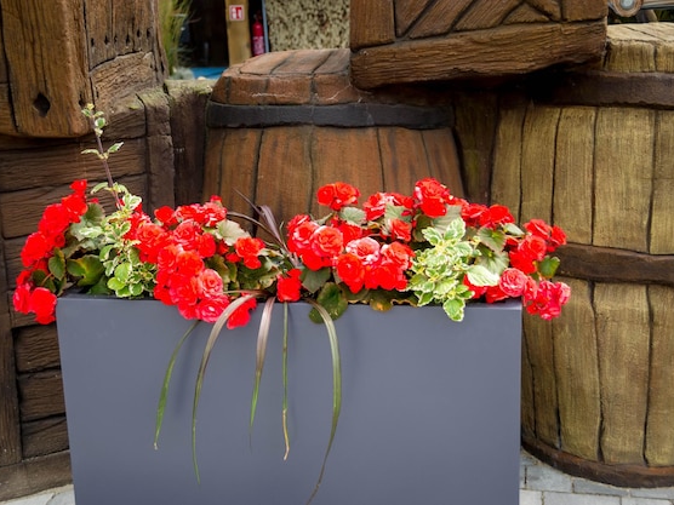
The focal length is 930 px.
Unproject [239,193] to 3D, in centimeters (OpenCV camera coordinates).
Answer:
(-27, -17, 261)

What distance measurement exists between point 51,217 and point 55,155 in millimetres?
702

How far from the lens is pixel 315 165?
8.66 feet

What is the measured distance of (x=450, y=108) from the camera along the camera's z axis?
2813 mm

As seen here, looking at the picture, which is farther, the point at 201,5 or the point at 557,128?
the point at 201,5

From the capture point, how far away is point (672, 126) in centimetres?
262

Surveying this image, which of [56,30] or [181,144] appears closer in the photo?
[56,30]

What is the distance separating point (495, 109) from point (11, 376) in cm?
169

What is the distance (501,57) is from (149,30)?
50.4 inches

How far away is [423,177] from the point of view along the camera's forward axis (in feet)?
8.92

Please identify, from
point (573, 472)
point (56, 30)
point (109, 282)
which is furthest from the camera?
point (573, 472)

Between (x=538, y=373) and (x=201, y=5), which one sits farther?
(x=201, y=5)

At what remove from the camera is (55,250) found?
2.07 meters

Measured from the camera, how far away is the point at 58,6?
2418 millimetres

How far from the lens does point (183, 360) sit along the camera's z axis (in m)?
1.98

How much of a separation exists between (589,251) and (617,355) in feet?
1.08

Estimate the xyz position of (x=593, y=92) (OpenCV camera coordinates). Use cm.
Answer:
(73, -46, 267)

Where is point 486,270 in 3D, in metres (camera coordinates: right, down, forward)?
(0.31, 0.04, 1.91)

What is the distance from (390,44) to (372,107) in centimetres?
18

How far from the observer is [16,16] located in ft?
7.98

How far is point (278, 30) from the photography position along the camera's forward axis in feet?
21.8

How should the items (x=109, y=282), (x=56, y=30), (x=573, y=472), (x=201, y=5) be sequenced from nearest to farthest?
(x=109, y=282)
(x=56, y=30)
(x=573, y=472)
(x=201, y=5)

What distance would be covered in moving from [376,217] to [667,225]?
1053 mm
